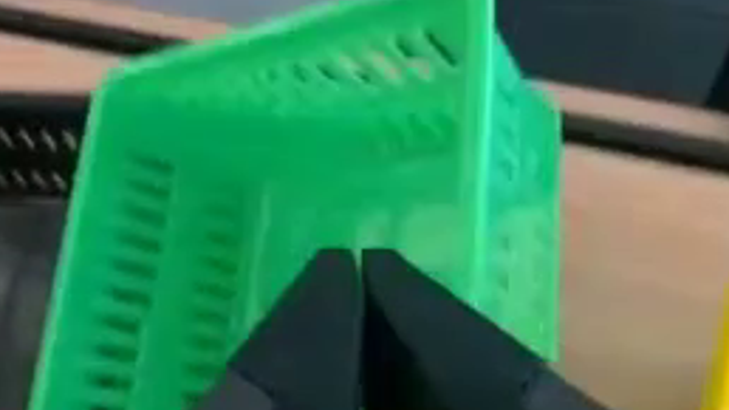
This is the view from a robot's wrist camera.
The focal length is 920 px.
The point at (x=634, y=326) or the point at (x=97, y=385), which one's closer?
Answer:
the point at (x=97, y=385)
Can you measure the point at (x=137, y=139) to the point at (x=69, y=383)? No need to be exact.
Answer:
6 centimeters
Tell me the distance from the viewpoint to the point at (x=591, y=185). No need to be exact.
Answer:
29 centimeters
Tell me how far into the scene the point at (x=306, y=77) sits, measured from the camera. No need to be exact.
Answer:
22 centimeters
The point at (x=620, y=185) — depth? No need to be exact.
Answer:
29 centimeters
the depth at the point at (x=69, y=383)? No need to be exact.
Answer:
21 centimeters
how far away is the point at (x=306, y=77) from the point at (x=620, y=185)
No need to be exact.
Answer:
12 centimeters
